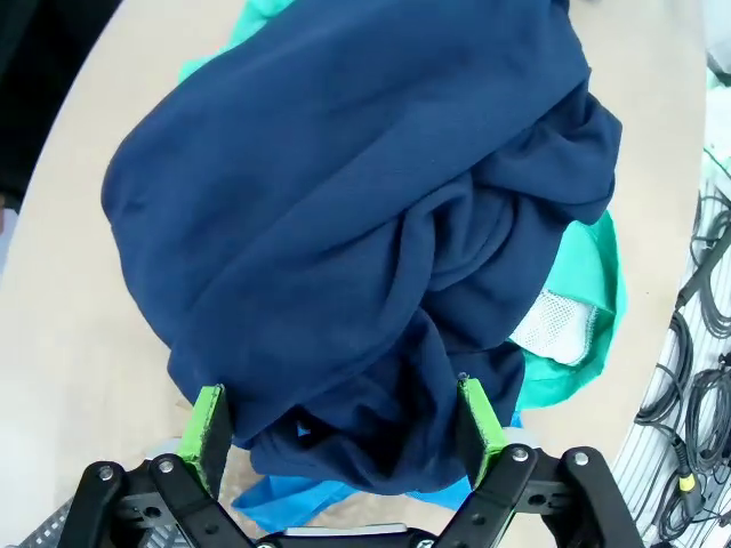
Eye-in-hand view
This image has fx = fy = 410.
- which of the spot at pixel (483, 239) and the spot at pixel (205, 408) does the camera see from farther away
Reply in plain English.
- The spot at pixel (483, 239) is farther.
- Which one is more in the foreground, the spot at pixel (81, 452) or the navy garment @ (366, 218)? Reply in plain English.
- The navy garment @ (366, 218) is in front.
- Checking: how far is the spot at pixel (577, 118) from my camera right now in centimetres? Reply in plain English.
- The spot at pixel (577, 118) sits about 14.3 cm away.
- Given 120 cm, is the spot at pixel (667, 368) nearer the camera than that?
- Yes
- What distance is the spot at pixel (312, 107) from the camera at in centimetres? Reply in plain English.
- Estimated at 13.2 cm.
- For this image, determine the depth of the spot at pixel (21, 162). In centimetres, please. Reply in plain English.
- Roughly 37.4 cm from the viewpoint.
